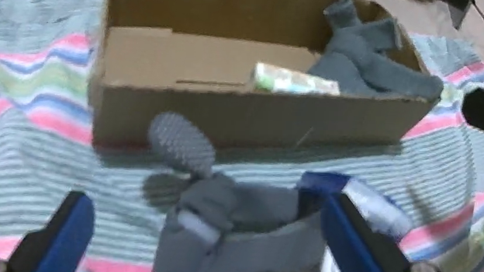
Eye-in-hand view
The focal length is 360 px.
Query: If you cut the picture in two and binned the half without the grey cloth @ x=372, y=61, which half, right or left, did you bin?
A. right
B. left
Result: B
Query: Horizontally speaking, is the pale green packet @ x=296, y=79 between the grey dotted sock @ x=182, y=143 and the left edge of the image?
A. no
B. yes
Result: A
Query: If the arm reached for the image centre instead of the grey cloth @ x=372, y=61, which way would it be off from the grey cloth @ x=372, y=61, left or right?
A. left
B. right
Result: A
